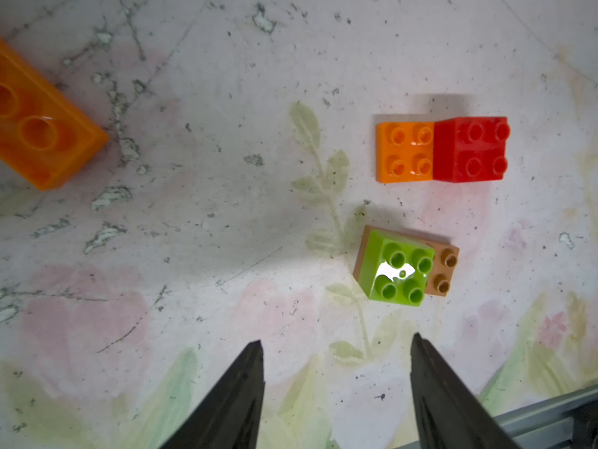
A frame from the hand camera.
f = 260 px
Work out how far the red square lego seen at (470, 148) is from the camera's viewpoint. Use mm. 138 millimeters.
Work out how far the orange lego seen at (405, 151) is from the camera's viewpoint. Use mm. 149 millimeters.
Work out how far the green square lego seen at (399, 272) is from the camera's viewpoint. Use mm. 138 millimeters.
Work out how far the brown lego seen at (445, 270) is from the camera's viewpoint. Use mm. 168 millimeters.
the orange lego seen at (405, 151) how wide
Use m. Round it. 0.03 meters.
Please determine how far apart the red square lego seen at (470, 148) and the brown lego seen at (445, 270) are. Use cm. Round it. 7 centimeters.
